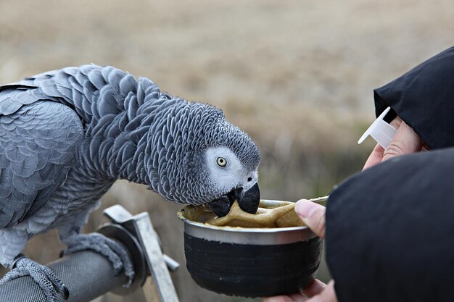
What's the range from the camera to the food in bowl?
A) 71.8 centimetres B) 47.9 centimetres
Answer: B) 47.9 centimetres
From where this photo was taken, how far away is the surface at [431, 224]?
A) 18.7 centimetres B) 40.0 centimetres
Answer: B) 40.0 centimetres
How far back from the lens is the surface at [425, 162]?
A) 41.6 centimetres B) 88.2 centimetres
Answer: A) 41.6 centimetres
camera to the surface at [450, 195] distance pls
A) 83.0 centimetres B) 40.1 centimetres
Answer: B) 40.1 centimetres
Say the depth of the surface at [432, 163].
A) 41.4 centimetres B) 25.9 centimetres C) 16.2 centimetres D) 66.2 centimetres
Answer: A) 41.4 centimetres
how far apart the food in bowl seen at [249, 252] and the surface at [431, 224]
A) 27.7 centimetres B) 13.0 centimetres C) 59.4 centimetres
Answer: B) 13.0 centimetres
